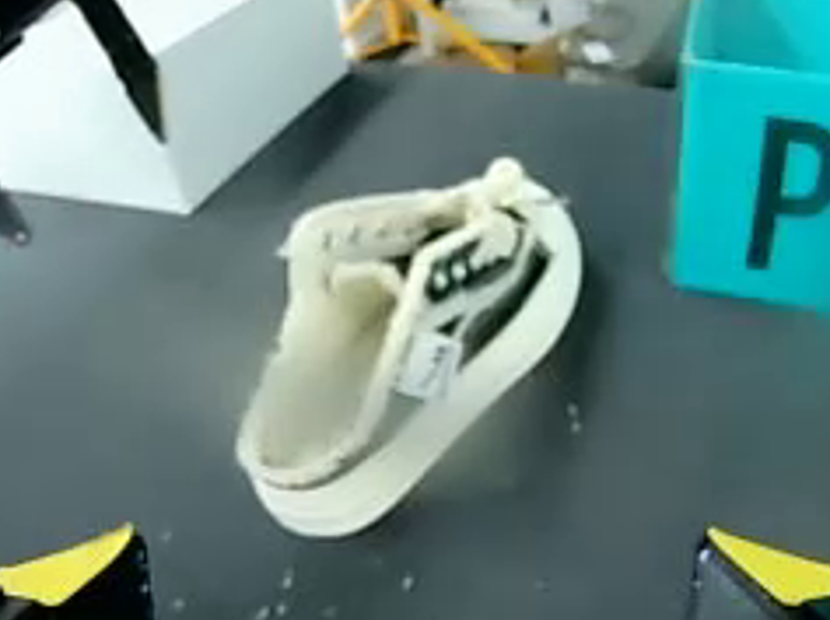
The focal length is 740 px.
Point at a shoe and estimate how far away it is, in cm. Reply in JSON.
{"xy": [429, 306], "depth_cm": 35.3}
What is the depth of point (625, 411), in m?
0.387
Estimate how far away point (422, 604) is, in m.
0.315
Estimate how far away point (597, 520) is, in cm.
33.6
